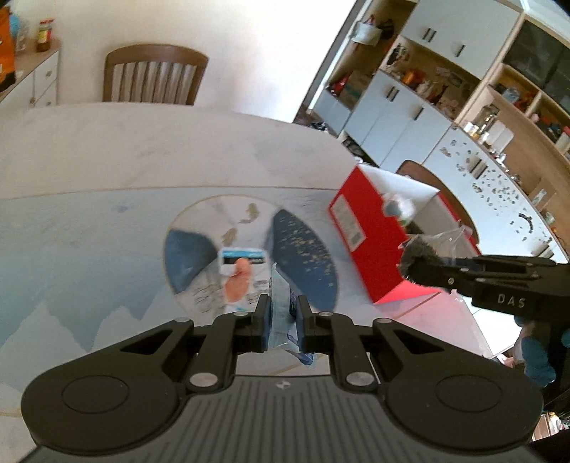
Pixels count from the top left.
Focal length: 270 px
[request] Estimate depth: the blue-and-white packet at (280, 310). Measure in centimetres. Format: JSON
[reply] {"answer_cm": 13.4}
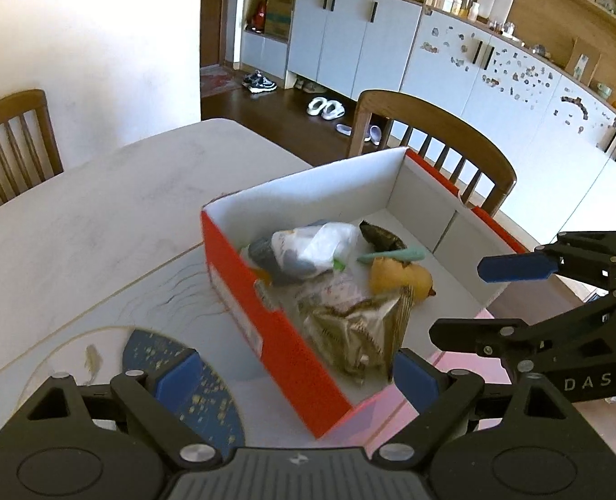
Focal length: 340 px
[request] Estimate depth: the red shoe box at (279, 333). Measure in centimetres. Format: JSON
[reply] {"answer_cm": 24.2}
